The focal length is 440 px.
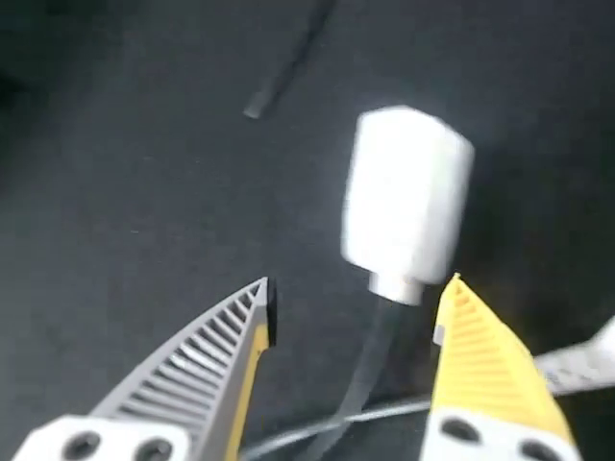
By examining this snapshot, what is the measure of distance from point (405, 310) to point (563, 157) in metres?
0.073

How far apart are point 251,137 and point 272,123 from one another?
0.045 feet

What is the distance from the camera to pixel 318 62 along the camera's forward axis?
0.697 ft

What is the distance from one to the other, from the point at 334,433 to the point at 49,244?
0.782 feet

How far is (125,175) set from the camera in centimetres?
27.4

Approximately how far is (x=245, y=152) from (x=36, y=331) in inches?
7.14

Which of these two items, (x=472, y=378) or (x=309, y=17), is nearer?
(x=472, y=378)

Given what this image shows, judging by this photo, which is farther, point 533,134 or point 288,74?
point 288,74

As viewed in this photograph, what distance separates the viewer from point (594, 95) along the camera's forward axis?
14.4 cm

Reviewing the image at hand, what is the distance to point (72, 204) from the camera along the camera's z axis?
29.8 centimetres

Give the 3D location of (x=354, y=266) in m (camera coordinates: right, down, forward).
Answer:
(0.022, 0.016, 0.173)

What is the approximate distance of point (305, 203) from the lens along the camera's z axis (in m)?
0.194

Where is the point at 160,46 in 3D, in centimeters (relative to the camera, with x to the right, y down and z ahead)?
(-9.1, -11.9, 29.2)

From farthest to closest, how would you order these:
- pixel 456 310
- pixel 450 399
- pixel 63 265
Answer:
1. pixel 63 265
2. pixel 456 310
3. pixel 450 399

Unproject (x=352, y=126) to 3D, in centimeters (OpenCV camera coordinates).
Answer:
(2.4, -4.3, 19.2)

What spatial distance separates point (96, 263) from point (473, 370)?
0.234 metres

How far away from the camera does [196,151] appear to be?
0.244 meters

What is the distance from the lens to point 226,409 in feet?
0.277

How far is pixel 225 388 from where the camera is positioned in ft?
0.281

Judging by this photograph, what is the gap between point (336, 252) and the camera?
0.179 metres

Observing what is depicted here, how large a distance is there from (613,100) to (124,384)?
16.3cm

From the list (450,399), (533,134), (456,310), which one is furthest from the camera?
(533,134)
